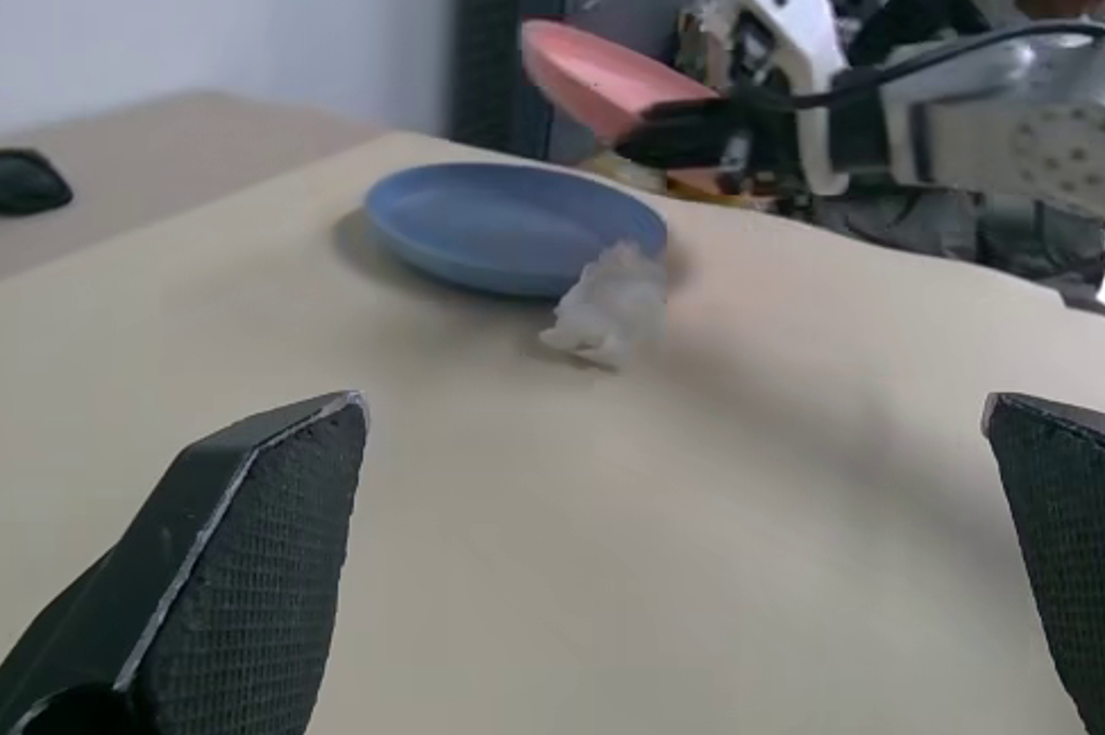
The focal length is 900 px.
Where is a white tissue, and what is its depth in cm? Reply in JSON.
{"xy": [611, 311], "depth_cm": 44.8}
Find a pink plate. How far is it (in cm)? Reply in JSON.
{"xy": [591, 78], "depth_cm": 48.8}
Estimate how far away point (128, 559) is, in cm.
6.5
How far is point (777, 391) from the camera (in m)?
0.460
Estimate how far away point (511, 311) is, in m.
0.499
